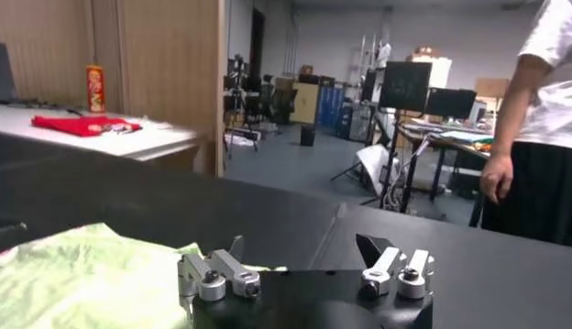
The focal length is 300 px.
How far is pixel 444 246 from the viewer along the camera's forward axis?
1.512ft

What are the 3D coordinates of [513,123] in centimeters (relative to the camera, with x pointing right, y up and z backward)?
(68.6, 12.4, -90.2)

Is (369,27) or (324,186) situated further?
(369,27)

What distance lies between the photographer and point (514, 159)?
885mm

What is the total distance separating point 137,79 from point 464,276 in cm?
161.4

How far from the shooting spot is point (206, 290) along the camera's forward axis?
0.474 feet

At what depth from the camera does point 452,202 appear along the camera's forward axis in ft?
10.451

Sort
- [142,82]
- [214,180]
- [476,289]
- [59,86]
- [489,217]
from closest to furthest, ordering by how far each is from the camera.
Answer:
[476,289] < [214,180] < [489,217] < [142,82] < [59,86]

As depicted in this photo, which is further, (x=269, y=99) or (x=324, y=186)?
(x=269, y=99)

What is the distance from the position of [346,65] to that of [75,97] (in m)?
6.686

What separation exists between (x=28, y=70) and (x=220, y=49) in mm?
1325

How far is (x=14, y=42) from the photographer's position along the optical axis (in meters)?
1.580

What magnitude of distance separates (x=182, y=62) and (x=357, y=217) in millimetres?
1307

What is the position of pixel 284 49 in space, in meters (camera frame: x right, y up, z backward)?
(-0.036, 2.917, -7.691)

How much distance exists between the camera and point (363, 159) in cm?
318.8

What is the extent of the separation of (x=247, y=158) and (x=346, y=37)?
489.9 centimetres

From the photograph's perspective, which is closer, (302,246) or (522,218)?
(302,246)

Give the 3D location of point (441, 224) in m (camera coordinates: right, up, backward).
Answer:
(0.283, -0.109, -0.545)

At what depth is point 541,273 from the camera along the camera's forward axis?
412mm

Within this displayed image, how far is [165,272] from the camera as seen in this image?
0.278 metres

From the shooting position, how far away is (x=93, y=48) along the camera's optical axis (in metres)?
1.816

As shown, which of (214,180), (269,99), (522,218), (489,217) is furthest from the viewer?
(269,99)

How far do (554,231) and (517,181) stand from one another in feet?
0.513
